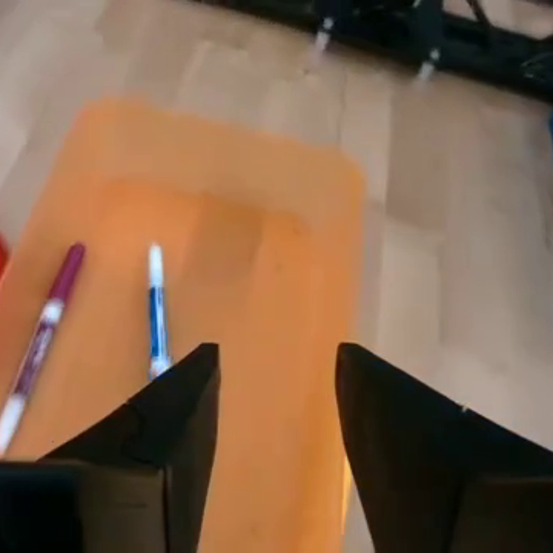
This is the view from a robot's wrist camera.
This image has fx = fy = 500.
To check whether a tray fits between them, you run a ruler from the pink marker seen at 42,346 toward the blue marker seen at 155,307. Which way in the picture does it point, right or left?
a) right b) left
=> a
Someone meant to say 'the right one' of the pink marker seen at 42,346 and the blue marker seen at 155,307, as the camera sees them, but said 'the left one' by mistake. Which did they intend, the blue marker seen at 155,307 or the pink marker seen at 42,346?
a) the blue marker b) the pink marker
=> a
